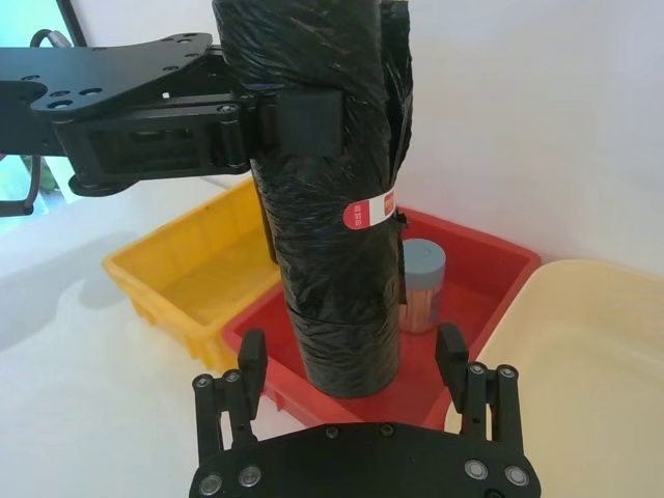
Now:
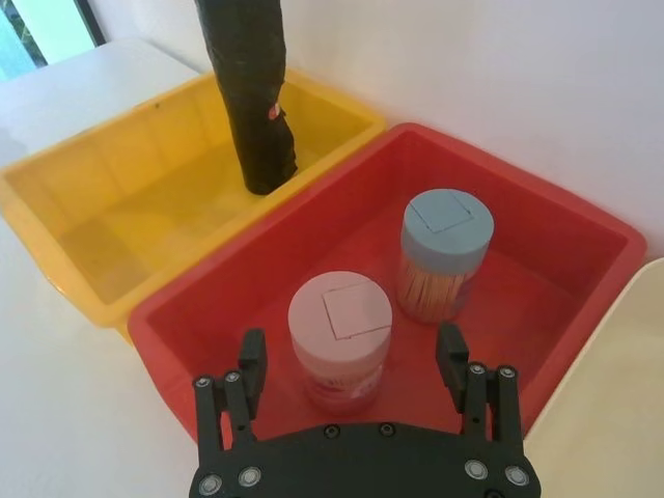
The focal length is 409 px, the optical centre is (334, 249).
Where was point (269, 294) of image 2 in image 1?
hidden
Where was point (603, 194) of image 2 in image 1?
[512, 235]
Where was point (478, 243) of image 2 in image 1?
[436, 265]
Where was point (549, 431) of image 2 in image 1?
hidden
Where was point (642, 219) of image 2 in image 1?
[537, 247]
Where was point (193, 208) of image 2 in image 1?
[234, 277]
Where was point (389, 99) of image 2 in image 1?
hidden
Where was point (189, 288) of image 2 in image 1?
[257, 312]
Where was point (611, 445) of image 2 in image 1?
[544, 390]
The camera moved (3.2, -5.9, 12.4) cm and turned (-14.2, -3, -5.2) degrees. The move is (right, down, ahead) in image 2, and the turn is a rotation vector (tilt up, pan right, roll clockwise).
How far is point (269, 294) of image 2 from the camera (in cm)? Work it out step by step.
Match in image 1: hidden, so can't triangulate
Depth by eye ≈ 27.8 cm
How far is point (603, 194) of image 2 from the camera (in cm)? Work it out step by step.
Match in image 1: (512, 235)
Lens distortion: small
Corrected for the turn = (512, 235) rotated by (14.2, 3, 5.2) degrees = (550, 148)
Shift in x = 550 - 603 = -53 px
Pixels from centre = 550 - 334 = 216 px
Depth = (focal length × move right - pixels from centre × move ahead) / shift = (409 × 3.2 - 216 × 12.4) / (-53) = (1308.8 - 2678.4) / (-53) = -1369.6 / (-53) = 25.8 cm
